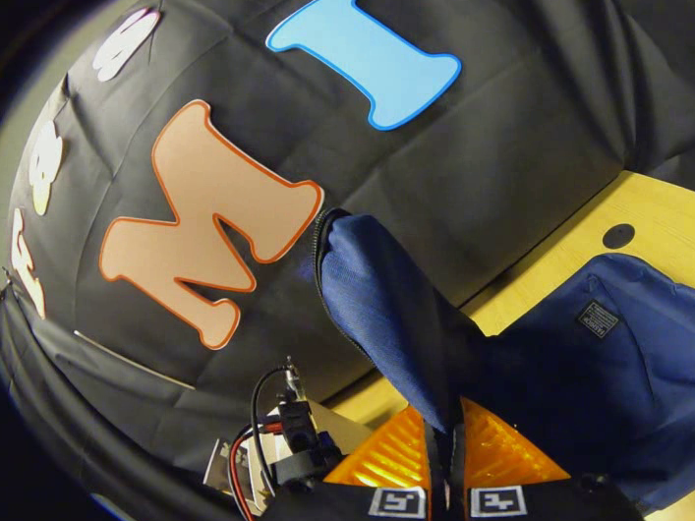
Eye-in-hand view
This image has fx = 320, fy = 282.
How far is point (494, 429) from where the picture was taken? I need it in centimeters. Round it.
approximately 10 cm
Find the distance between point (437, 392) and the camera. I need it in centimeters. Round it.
approximately 11 cm
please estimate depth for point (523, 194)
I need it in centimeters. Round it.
approximately 37 cm
